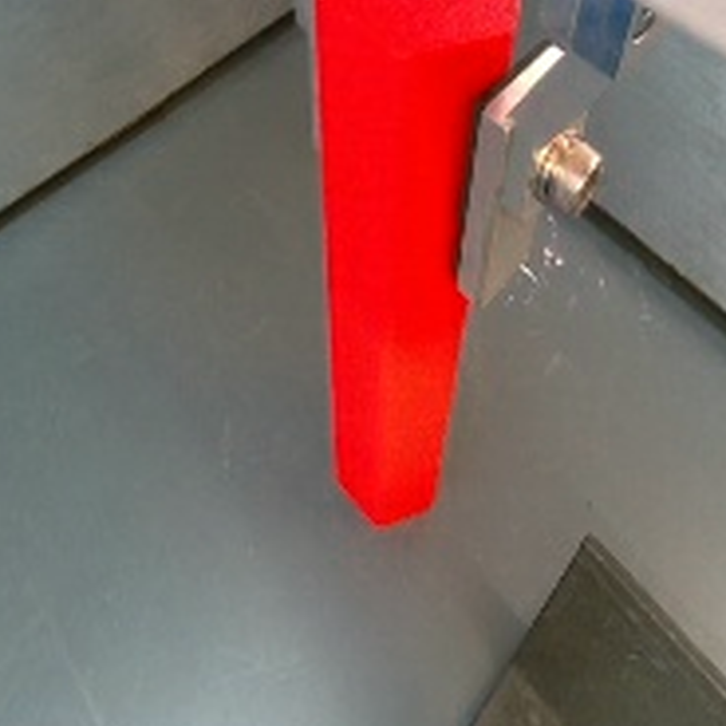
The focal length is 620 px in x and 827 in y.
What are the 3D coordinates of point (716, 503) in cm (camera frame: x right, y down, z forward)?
(13.3, 3.9, 23.1)

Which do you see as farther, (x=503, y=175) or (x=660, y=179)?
(x=660, y=179)

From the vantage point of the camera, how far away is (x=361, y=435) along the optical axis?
0.615 ft

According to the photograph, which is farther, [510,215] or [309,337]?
[309,337]

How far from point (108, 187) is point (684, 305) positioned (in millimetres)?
267

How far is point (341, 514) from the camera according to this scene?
0.742 ft

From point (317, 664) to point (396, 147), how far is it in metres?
0.14

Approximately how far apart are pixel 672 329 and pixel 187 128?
0.24 metres

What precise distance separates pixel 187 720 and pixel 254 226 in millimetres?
156

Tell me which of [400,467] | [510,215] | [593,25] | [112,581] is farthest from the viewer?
[112,581]

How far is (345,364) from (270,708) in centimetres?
9.0

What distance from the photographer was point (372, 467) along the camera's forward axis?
19.3 cm

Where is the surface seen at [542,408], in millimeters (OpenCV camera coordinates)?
(72, 13, 246)

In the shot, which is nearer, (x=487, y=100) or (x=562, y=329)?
(x=487, y=100)

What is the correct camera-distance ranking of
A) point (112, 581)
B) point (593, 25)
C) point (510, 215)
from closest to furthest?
point (593, 25) < point (510, 215) < point (112, 581)

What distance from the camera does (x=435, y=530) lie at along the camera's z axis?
0.23 m

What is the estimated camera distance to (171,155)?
0.30 m

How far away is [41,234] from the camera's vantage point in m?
0.28

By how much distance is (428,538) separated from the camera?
223 millimetres

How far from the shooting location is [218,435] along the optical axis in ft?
0.78

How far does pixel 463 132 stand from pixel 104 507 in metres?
0.17

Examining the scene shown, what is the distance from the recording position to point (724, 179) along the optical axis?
0.25 meters

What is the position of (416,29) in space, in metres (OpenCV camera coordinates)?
(0.009, -0.043, 0.103)
